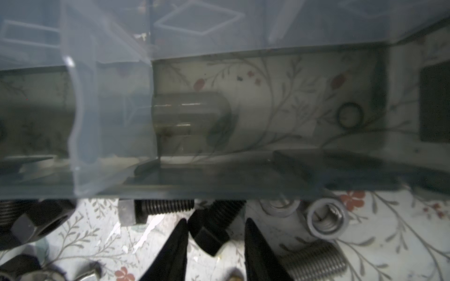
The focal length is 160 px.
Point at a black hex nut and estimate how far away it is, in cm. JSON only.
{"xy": [49, 213], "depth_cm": 9.6}
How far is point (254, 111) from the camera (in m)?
0.099
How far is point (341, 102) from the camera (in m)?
0.095
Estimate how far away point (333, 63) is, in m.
0.093
